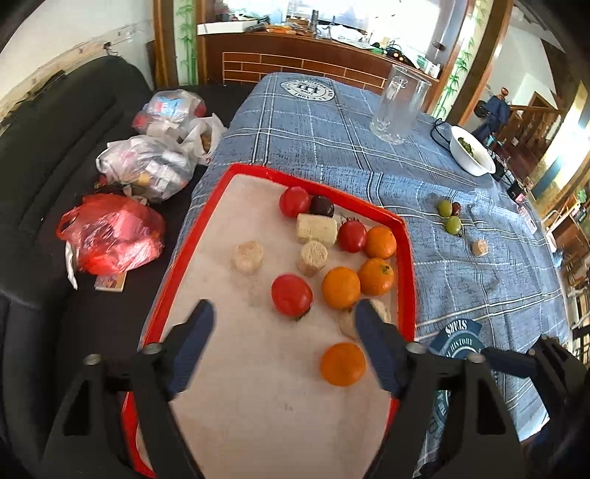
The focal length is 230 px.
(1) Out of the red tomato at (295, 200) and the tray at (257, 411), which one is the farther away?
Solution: Probably the red tomato.
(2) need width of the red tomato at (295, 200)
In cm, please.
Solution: Just about 3.1 cm.
